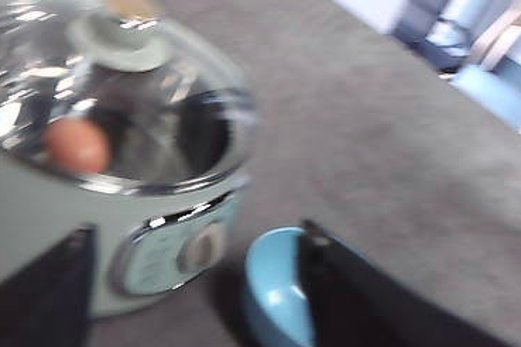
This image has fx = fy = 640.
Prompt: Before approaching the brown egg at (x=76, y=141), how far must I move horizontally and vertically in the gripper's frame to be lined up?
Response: left by 9 centimeters; down by 11 centimeters

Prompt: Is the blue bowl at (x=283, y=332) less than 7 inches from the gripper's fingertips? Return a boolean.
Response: false

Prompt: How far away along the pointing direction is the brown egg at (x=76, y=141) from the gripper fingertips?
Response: ~32 centimeters

